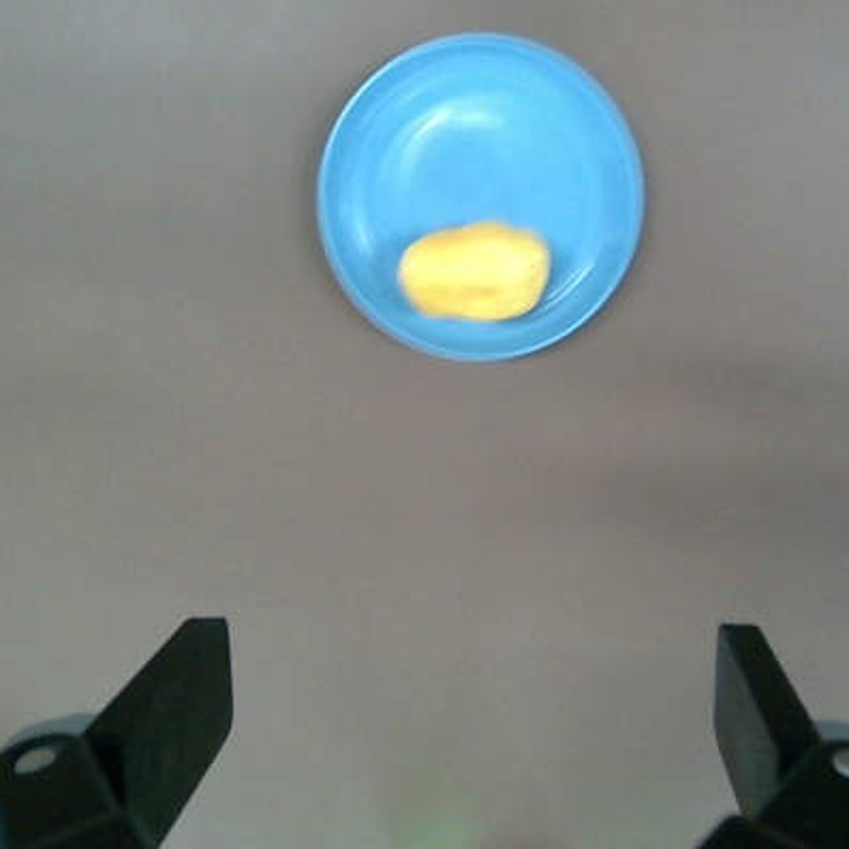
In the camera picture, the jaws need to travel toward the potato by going up.
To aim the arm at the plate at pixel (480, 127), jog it 0.8 inches left and 5.9 inches up.
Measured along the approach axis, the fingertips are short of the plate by 14.7 inches.
